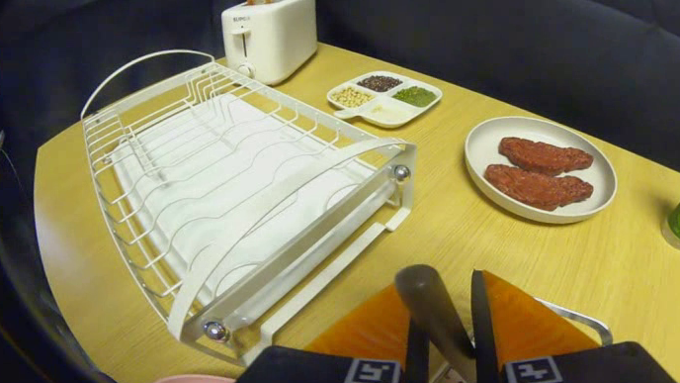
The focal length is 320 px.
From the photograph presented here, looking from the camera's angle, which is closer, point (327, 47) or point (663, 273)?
point (663, 273)

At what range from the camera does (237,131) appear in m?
0.44

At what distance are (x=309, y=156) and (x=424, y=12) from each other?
0.42 metres

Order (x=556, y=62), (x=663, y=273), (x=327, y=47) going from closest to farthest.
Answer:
(x=663, y=273)
(x=556, y=62)
(x=327, y=47)

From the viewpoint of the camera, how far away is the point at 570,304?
215 mm

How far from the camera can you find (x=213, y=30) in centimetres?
95.6

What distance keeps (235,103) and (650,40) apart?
0.70 metres

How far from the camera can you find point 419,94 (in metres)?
0.46

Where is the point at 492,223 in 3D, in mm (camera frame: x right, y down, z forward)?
(148, 39, 295)

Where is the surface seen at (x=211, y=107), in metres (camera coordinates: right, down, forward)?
(-0.224, -0.143, 0.493)

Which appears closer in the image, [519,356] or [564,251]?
[519,356]

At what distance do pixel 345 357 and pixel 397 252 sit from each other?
0.698 ft

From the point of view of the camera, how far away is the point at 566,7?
0.35m

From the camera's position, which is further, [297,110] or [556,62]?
[556,62]

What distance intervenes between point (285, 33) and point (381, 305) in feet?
1.70

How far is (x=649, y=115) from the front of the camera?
0.36 m

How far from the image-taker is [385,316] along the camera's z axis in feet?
0.36

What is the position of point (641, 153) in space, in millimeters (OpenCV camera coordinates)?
(555, -63, 406)

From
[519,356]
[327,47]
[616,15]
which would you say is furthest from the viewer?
[327,47]

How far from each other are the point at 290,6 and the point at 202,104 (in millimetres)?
236

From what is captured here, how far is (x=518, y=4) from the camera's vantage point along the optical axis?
40.1 cm

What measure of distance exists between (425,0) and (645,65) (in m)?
0.45

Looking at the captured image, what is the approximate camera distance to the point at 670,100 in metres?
0.31
